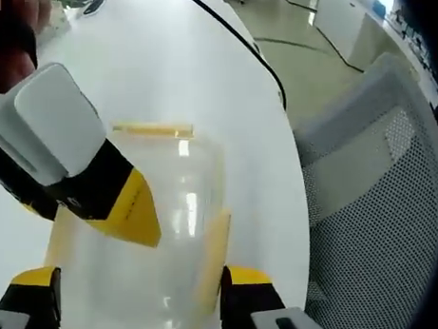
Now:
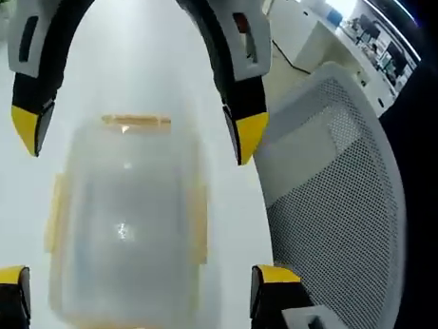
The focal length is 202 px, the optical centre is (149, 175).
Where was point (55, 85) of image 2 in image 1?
moved
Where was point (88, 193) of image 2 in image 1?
hidden
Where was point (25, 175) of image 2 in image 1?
hidden
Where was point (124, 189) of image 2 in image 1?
hidden
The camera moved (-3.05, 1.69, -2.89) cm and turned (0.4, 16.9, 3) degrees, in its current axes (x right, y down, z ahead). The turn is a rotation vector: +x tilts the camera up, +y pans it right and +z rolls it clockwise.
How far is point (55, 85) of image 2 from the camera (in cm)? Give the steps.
Same point in image 1: it moved, so can't triangulate
Depth ≈ 9.4 cm
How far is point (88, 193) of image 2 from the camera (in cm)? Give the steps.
Same point in image 1: hidden, so can't triangulate
Depth ≈ 22.0 cm
